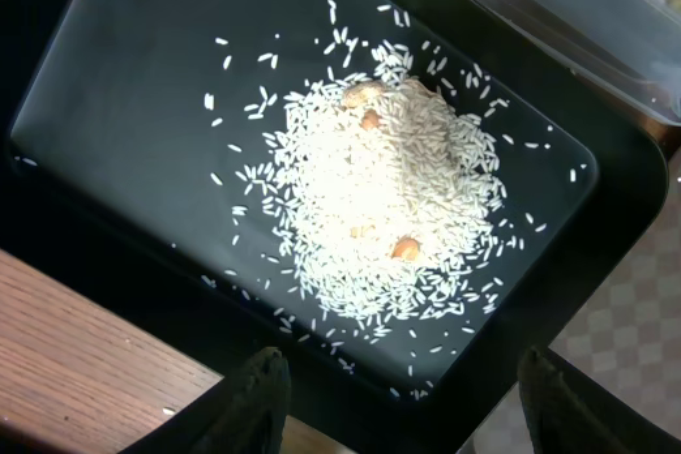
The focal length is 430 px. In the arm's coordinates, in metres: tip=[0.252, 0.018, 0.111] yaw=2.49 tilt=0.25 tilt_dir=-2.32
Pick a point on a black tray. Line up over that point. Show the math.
Black tray: pixel (41, 225)
Going straight down, the gripper lands at: (392, 241)
Gap right in the picture ≈ -0.162 m
Gap up in the picture ≈ 0.010 m
Picture right, in the arm's axes = (cos(yaw), sin(yaw)) = (cos(2.49), sin(2.49)) = (-0.795, 0.606)
Picture up, in the arm's axes = (-sin(yaw), cos(yaw)) = (-0.606, -0.795)
Move = gap right × picture right + gap up × picture up = -0.162 × (-0.795, 0.606) + 0.010 × (-0.606, -0.795) = (0.123, -0.106) m
Target = tip + move = (0.252, 0.018) + (0.123, -0.106) = (0.375, -0.088) m
Length of the move = √(0.123² + (-0.106)²) = 0.162 m
Lined up before the move (within 0.02 m)? 0.162 ≥ 0.02, so no
